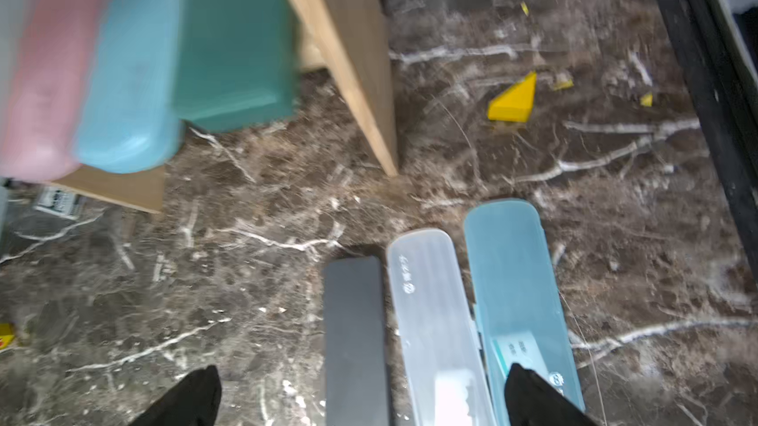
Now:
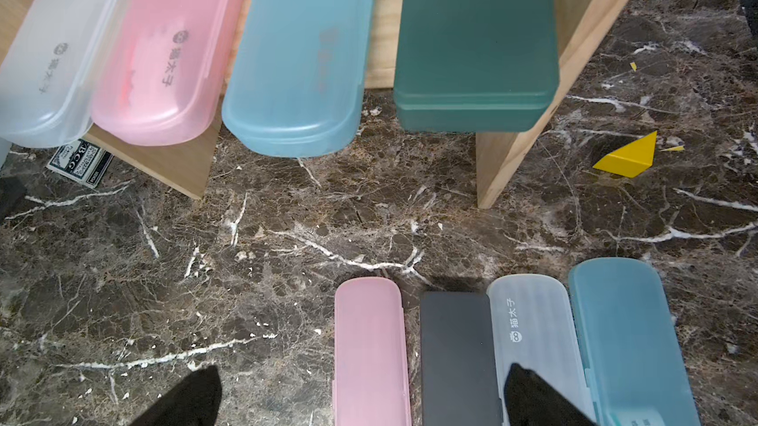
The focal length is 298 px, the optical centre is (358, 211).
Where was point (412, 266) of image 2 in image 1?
[335, 240]
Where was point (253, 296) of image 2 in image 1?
[209, 289]
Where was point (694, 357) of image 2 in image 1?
[580, 279]
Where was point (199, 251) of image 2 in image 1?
[163, 257]
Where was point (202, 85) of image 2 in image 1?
[63, 128]
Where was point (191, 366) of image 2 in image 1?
[167, 355]
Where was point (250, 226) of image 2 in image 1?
[201, 228]
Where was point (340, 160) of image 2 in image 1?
[269, 155]
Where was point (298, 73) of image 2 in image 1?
[121, 106]
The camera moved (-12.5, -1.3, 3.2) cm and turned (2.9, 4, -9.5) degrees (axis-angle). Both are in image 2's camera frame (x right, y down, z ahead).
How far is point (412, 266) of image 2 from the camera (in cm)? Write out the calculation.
In image 1: (335, 240)
Lens distortion: small
Corrected for the turn = (335, 240) rotated by (-2.9, -4, 9.5) degrees = (308, 250)
Parallax in x = 308 − 412 = -104 px
Pixels from centre = 308 − 358 = -50 px
Depth = (focal length × move right − pixels from centre × move ahead) ÷ parallax = (298 × (-12.5) − (-50) × 3.2) ÷ (-104) = (-3725 − (-160)) ÷ (-104) = -3565 ÷ (-104) = 34.3 cm
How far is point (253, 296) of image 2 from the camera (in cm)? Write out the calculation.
In image 1: (209, 289)
Lens distortion: small
Corrected for the turn = (209, 289) rotated by (-2.9, -4, 9.5) degrees = (167, 280)
Parallax in x = 167 − 253 = -86 px
Pixels from centre = 167 − 358 = -191 px
Depth = (focal length × move right − pixels from centre × move ahead) ÷ parallax = (298 × (-12.5) − (-191) × 3.2) ÷ (-86) = (-3725 − (-611.2)) ÷ (-86) = -3113.8 ÷ (-86) = 36.2 cm
